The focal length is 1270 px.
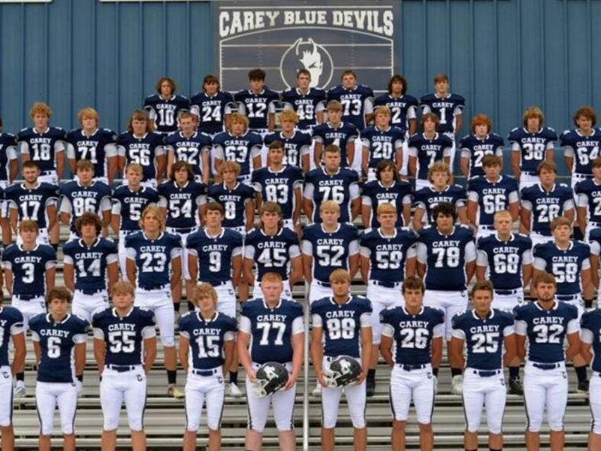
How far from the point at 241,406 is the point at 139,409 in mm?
1334

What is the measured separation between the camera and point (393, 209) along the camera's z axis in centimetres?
1277

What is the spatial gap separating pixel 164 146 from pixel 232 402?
4110 mm

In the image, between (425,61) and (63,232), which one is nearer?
(63,232)

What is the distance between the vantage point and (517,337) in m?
12.1

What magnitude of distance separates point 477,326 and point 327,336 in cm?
139

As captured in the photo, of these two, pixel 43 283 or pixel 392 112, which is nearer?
pixel 43 283

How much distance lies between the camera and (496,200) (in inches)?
561

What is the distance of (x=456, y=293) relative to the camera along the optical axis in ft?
42.2

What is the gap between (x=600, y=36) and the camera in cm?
1869

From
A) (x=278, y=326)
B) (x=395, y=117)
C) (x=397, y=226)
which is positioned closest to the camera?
(x=278, y=326)

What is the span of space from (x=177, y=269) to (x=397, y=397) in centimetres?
289

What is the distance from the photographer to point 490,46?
61.5ft

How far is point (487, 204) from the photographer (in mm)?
14286

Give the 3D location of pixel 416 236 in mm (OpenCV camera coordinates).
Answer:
(1186, 111, 12982)

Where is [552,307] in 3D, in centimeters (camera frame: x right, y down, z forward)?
(236, 76, 1185)

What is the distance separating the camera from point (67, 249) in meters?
13.1

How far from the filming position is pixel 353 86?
55.5ft

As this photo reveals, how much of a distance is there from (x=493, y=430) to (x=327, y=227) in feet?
8.92

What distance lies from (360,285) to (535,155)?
298 centimetres

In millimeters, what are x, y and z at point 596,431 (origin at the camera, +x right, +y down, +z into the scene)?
(2712, 1885, 11627)

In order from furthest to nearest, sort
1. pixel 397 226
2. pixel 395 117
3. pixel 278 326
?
pixel 395 117
pixel 397 226
pixel 278 326

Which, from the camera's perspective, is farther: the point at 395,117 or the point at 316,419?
the point at 395,117
